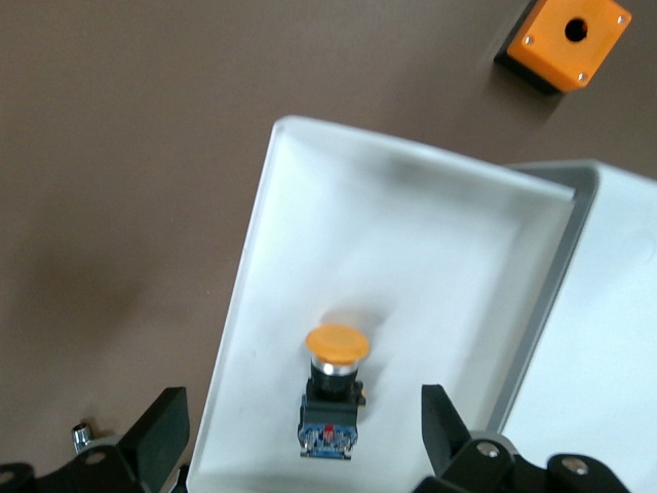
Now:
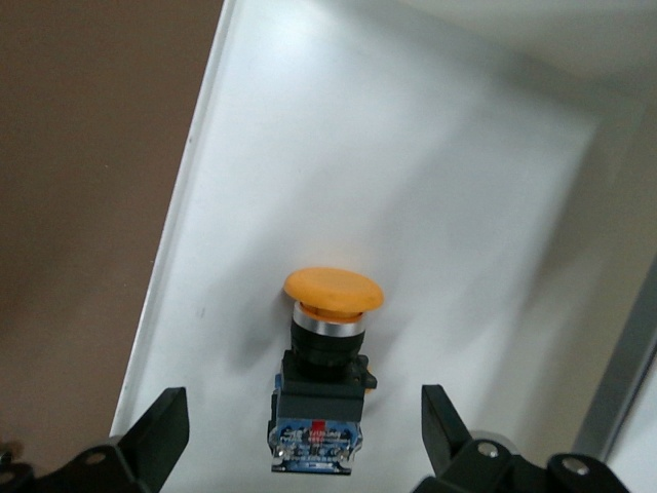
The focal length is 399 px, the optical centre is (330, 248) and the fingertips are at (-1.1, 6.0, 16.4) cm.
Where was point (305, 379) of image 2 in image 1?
[319, 399]
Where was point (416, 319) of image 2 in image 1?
[396, 355]
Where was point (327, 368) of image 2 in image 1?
[333, 393]
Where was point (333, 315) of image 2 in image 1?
[336, 361]
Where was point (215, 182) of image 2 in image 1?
[260, 273]
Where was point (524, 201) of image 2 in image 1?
[469, 277]
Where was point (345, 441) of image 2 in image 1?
[346, 438]
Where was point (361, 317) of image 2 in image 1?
[354, 362]
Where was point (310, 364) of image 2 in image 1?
[322, 390]
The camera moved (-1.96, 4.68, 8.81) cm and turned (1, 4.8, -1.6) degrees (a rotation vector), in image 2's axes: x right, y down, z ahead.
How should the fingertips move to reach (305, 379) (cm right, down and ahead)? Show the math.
In image 1: (319, 399)
Lens distortion: small, but the parallax is too slight for a reliable depth
Estimated depth ~ 15.1 cm
Right of the camera = (x - centre x) * depth / focal length = (305 - 330) * 15.1 / 399 = -0.9 cm
Down from the camera = (y - centre y) * depth / focal length = (379 - 248) * 15.1 / 399 = 5.0 cm
Offset = (right, down, depth) - fingertips = (-0.9, 5.0, 15.1) - (-1.1, 6.0, 16.4) = (0.2, -1.0, -1.3) cm
Would the fingertips close on that exact spot? maybe
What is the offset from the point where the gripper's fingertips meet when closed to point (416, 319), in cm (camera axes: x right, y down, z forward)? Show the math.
In image 1: (396, 355)
Lens distortion: small
Corrected for the turn = (396, 355) rotated by (-1, -4.8, 1.6) degrees = (359, 363)
Parallax in x = 359 - 416 = -57 px
Pixels from centre = 359 - 330 = 29 px
Depth = (focal length * move right - pixels from centre * move ahead) / parallax = (399 * (-1.96) - 29 * 8.81) / (-57) = (-782.04 - 255.49) / (-57) = -1037.53 / (-57) = 18.2 cm
Right of the camera = (x - centre x) * depth / focal length = (416 - 330) * 18.2 / 399 = 3.9 cm
Down from the camera = (y - centre y) * depth / focal length = (319 - 248) * 18.2 / 399 = 3.2 cm
Offset = (right, down, depth) - fingertips = (3.9, 3.2, 18.2) - (-1.1, 6.0, 16.4) = (5.0, -2.8, 1.8) cm
Would the fingertips close on that exact spot? no
